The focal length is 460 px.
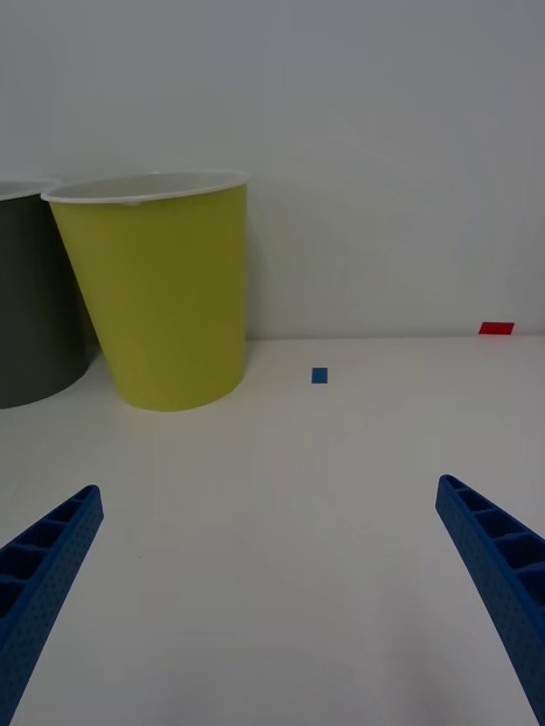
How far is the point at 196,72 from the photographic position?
50.9 cm

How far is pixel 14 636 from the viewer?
4.07 inches

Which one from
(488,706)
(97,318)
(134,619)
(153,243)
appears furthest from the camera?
(97,318)

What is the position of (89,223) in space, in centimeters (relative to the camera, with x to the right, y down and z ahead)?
(-16.7, -12.7, 41.5)

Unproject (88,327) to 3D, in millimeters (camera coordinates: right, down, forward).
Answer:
(-269, -52, 665)

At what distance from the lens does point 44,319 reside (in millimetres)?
538

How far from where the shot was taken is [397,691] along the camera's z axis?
249mm

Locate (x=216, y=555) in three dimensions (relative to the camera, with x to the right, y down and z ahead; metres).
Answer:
(-0.042, 0.143, 0.341)

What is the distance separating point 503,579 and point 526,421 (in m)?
0.38

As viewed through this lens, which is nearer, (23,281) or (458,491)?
(458,491)

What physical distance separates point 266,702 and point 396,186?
1.673 ft

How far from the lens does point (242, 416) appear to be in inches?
19.61

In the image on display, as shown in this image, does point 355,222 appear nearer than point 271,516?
No

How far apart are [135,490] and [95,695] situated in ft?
0.54

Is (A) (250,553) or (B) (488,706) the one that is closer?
(B) (488,706)

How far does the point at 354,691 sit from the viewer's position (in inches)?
9.91

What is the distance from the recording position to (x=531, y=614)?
0.09 metres

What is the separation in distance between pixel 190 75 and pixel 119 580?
0.52 metres

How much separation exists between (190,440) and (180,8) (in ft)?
1.50

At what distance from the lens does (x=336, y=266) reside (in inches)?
23.68

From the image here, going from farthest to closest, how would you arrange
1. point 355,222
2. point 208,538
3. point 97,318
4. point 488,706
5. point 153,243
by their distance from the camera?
point 355,222 > point 97,318 > point 153,243 > point 208,538 > point 488,706

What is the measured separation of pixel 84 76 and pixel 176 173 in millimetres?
151

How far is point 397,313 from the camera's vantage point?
62.1cm
